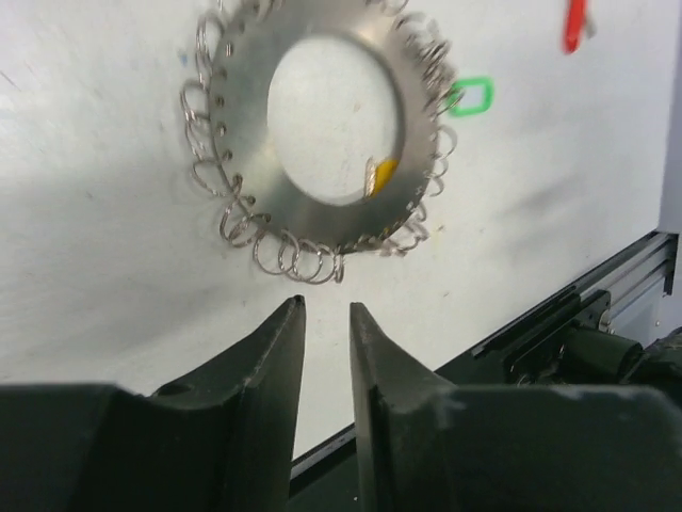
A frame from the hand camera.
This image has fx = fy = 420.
Of the spot at pixel (x=417, y=427) and the spot at pixel (x=164, y=96), the more remote from the camera is the spot at pixel (x=164, y=96).
Along the camera's viewing axis, the spot at pixel (x=339, y=184) is 23 centimetres out.
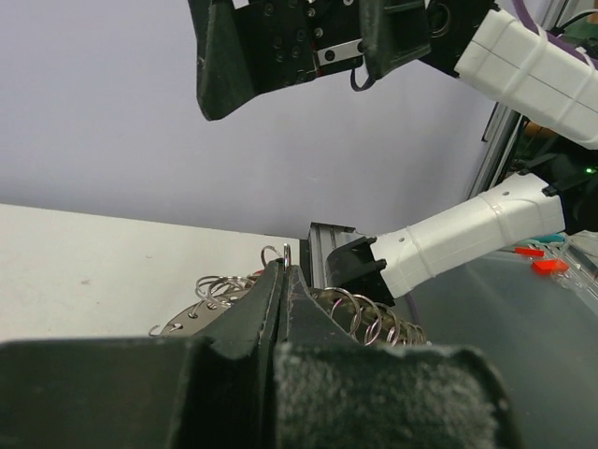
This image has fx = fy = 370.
Of the spot at pixel (x=245, y=147) and the spot at pixel (x=377, y=18), the more remote from the camera is the spot at pixel (x=245, y=147).
Along the camera's viewing axis, the spot at pixel (x=321, y=199) is 73 centimetres out.
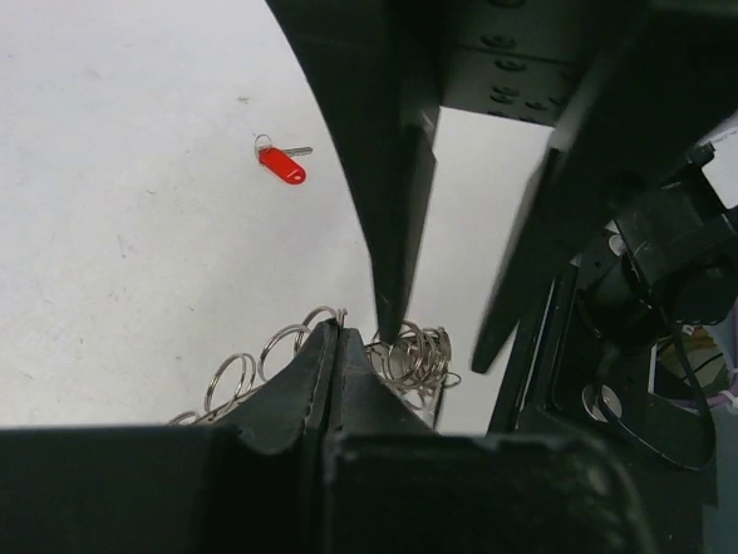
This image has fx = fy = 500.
Of the spot at pixel (x=323, y=167) and the spot at pixel (x=395, y=15), the more remote from the camera is the spot at pixel (x=323, y=167).
Along the camera's viewing axis, the spot at pixel (x=43, y=415) is 29 centimetres out.
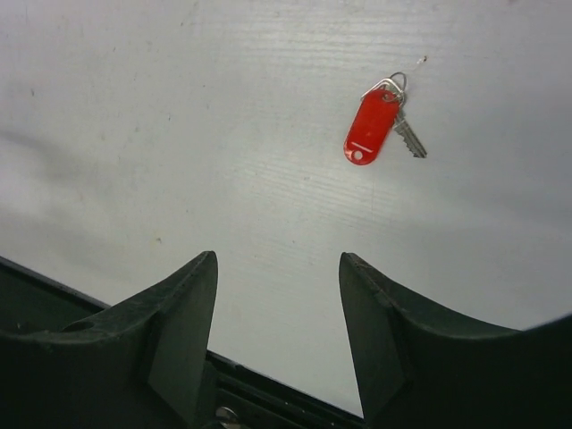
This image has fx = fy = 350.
Of the spot at pixel (x=119, y=160) and the spot at pixel (x=482, y=209), the more remote from the camera is the spot at pixel (x=119, y=160).
Along the camera's viewing axis, the spot at pixel (x=239, y=154) is 27 centimetres out.
